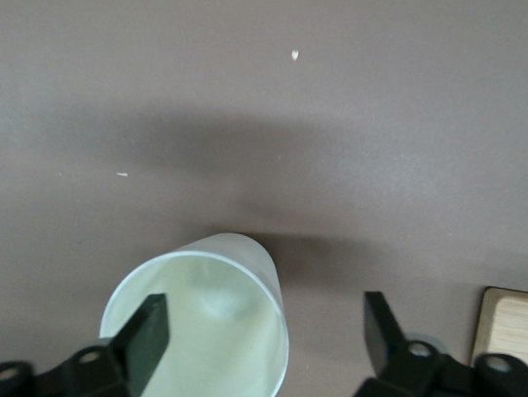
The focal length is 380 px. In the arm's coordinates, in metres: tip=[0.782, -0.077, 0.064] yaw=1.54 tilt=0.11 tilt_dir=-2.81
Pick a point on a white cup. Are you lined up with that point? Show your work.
White cup: pixel (226, 350)
Going straight down, the gripper lands at: (272, 273)
Offset right in the image: about -0.025 m
Offset up in the image: about -0.037 m
Image right, in the arm's axes = (cos(yaw), sin(yaw)) = (cos(1.54), sin(1.54)) = (0.031, 1.000)
Image up, in the arm's axes = (-sin(yaw), cos(yaw)) = (-1.000, 0.031)
Move = offset right * image right + offset up * image up = -0.025 * (0.031, 1.000) + (-0.037) * (-1.000, 0.031) = (0.036, -0.026) m
New position = tip + move = (0.782, -0.077) + (0.036, -0.026) = (0.818, -0.103) m
Length of the move = sqrt(0.036^2 + (-0.026)^2) = 0.044 m
Lined up (within 0.02 m)? 0.044 >= 0.02, so no
